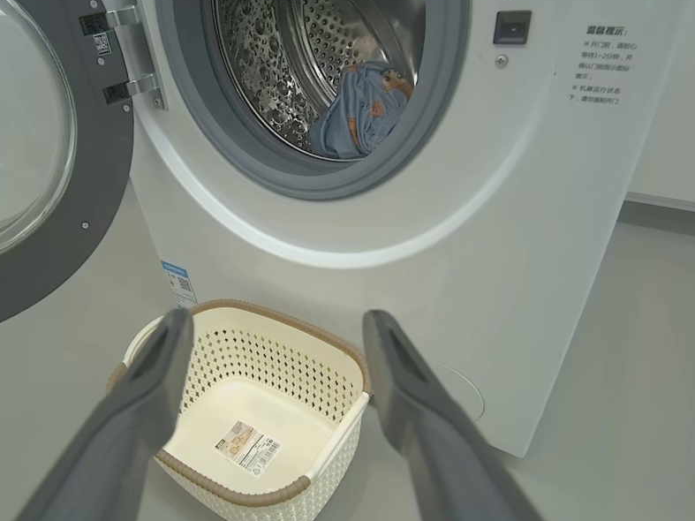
- Is the cream basket at 261,337 less than 30 cm away from where the picture was taken? Reply YES or NO.
- NO
- Estimate the distance from the camera to the surface at 280,148.
- Somewhere near 56.7 cm.
- Pick the nearer of the white washing machine at 490,231 and the surface at 187,85.
- The white washing machine at 490,231.
- I'd like the distance from the camera to the surface at 641,66.
- It's about 31.7 cm away.
